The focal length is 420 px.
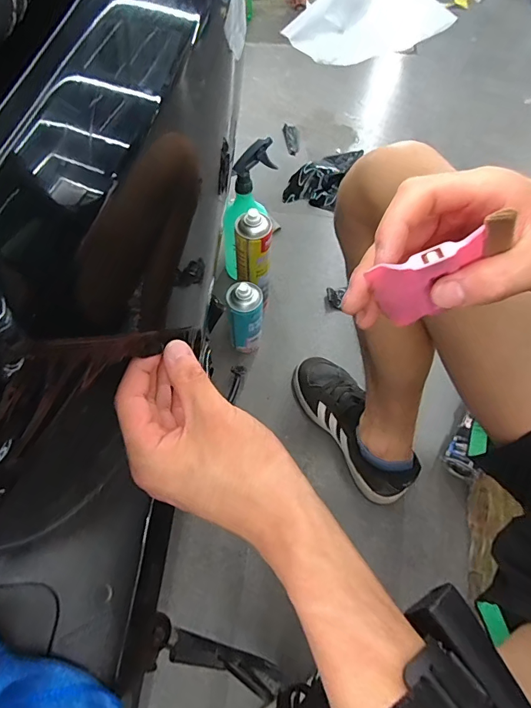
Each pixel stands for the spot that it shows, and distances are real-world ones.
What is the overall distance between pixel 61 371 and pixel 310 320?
753mm

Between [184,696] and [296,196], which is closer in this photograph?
[184,696]

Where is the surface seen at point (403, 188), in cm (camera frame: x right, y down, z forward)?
(7.0, -8.5, 21.2)

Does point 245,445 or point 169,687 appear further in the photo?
point 169,687

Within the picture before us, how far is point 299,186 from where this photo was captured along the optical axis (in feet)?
3.534

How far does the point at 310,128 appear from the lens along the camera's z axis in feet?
3.995

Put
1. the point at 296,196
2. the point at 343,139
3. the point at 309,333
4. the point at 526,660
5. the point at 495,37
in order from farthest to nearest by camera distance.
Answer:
1. the point at 495,37
2. the point at 343,139
3. the point at 296,196
4. the point at 309,333
5. the point at 526,660

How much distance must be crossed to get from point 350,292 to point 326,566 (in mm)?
141

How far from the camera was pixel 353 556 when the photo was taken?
0.231 metres

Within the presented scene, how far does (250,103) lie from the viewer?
1233mm

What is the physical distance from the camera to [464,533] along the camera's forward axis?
733mm

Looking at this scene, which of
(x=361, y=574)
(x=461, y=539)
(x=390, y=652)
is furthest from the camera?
(x=461, y=539)

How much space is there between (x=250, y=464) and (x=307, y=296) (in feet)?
2.447

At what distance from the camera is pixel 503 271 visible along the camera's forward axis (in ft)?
0.703

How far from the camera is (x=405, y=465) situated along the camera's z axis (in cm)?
67.1

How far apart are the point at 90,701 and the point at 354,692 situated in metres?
0.251

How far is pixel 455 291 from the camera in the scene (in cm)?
22.7

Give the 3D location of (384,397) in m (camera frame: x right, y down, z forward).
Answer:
(0.160, 0.055, 0.588)

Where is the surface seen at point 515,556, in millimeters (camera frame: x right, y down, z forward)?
(251, 201, 461)

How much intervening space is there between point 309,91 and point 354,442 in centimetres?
116.7

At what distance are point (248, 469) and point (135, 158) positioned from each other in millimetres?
296

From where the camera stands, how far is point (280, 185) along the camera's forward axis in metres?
1.091

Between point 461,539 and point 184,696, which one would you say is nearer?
point 184,696
